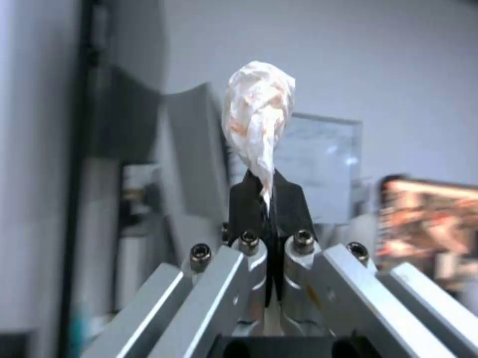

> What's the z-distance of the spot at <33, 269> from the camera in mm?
Close to 617 millimeters.
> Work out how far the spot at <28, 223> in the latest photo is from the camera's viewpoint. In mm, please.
589 millimeters, roughly.
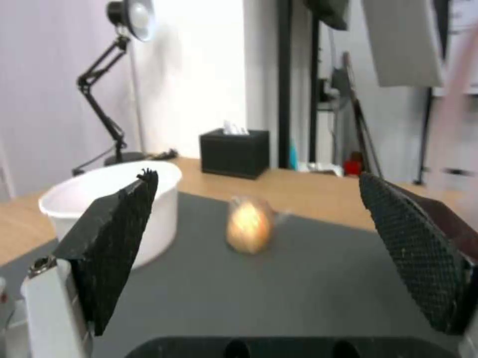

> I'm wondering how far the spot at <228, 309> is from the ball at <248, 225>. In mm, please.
I'd say 117 millimeters.
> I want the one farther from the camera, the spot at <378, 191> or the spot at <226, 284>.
Farther: the spot at <226, 284>
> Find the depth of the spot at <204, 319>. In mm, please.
Roughly 319 millimeters from the viewpoint.
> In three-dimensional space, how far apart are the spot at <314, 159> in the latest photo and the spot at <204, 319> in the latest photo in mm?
Estimated: 1296 millimeters.
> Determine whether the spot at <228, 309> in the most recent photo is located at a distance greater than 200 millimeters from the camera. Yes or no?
Yes.
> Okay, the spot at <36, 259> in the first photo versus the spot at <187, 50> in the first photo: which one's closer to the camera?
the spot at <36, 259> in the first photo
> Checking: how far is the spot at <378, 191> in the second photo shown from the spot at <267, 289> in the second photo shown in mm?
Best guess: 275 millimeters.
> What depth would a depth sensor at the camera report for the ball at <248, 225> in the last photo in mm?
About 415 millimeters.
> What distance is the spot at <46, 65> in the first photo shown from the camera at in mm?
It's roughly 595 millimeters from the lens.
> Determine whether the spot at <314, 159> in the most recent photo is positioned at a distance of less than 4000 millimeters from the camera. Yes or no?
Yes.
